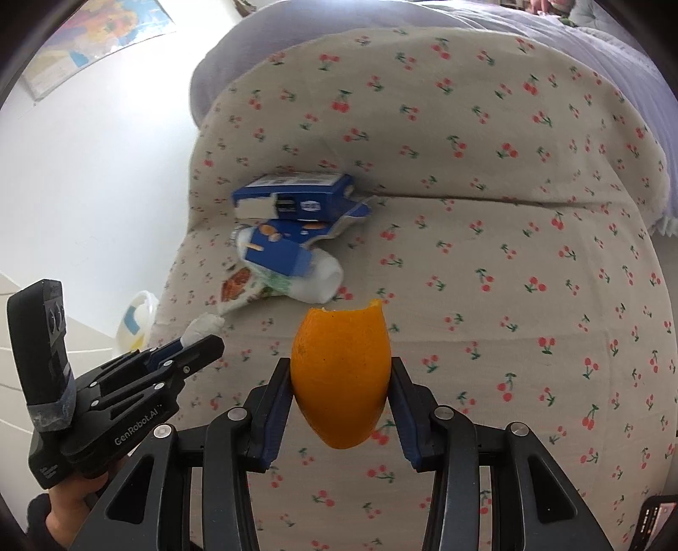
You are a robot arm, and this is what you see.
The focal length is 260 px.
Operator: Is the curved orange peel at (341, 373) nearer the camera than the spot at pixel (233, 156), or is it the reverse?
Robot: curved orange peel at (341, 373)
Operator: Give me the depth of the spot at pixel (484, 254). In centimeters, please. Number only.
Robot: 17.8
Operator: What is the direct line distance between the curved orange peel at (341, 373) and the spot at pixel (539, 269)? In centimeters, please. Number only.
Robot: 17.2
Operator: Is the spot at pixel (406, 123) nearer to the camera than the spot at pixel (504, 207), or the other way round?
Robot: spot at pixel (406, 123)
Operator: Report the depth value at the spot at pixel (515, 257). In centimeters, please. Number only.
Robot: 16.7
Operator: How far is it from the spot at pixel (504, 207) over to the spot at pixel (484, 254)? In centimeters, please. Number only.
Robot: 4.9
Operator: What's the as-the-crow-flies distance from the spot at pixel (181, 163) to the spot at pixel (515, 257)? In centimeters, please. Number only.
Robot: 112.5
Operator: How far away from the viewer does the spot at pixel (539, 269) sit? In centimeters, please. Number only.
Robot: 15.6
